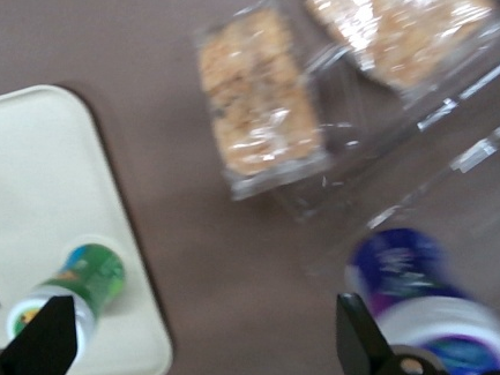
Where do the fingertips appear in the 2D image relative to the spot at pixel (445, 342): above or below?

above

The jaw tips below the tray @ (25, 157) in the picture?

yes

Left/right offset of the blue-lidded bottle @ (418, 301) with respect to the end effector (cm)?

8.0 to the right

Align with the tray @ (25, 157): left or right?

left

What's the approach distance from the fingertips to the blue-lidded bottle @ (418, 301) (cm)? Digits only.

1.8

